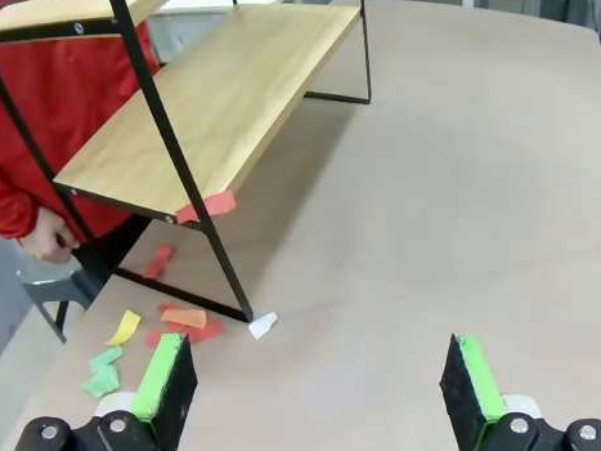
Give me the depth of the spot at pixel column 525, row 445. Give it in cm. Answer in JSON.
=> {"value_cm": 8.7}
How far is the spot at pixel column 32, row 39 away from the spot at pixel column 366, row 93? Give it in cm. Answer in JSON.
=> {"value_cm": 54.6}
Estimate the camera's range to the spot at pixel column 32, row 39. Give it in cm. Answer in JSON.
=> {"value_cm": 27.4}
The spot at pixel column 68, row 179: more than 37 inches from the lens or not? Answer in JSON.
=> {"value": false}
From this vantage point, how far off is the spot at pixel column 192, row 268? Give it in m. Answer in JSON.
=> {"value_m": 0.548}
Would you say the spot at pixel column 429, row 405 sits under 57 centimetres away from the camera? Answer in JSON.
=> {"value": true}
